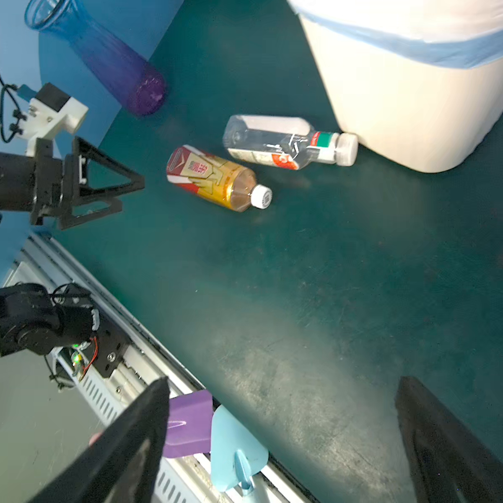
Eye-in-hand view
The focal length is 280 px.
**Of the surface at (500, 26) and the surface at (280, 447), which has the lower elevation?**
Of the surface at (500, 26) and the surface at (280, 447), the surface at (280, 447) is lower.

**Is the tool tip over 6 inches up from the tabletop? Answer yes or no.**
Yes

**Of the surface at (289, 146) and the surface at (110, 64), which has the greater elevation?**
Of the surface at (289, 146) and the surface at (110, 64), the surface at (110, 64) is higher.

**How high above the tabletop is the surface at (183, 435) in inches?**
The surface at (183, 435) is 0.7 inches above the tabletop.

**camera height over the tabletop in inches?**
The camera is 15.2 inches above the tabletop.

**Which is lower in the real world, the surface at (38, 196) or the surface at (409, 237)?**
Of the surface at (38, 196) and the surface at (409, 237), the surface at (409, 237) is lower.

